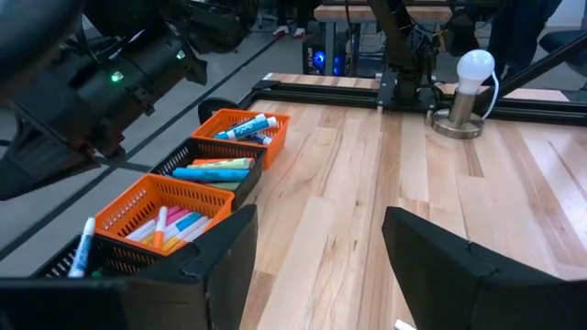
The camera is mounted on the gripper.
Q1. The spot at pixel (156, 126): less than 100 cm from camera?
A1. no

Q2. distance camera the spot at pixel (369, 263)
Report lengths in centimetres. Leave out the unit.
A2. 36.1

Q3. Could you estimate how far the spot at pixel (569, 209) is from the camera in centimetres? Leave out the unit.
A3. 41.3

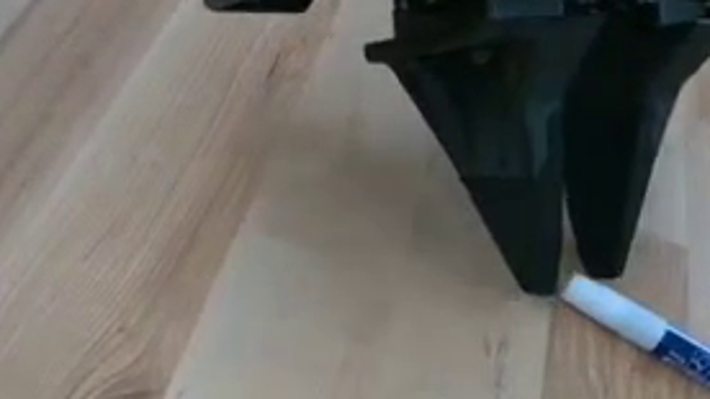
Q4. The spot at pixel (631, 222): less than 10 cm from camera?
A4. no

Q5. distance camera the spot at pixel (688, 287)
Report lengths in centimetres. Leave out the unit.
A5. 25.1

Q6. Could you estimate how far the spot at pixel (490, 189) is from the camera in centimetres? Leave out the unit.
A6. 22.0

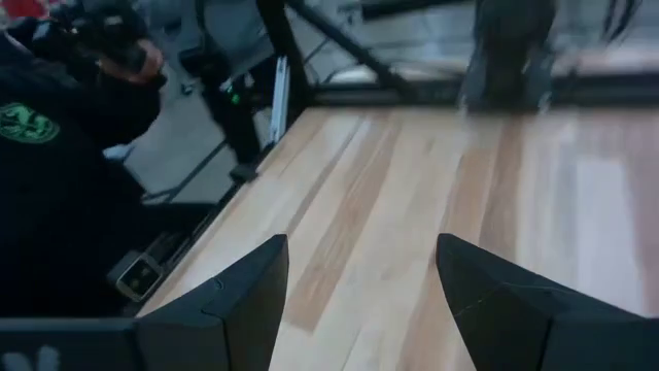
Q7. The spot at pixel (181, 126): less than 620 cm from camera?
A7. yes

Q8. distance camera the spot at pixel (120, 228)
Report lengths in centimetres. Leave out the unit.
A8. 47.9

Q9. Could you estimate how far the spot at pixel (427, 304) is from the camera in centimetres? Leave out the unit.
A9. 32.2

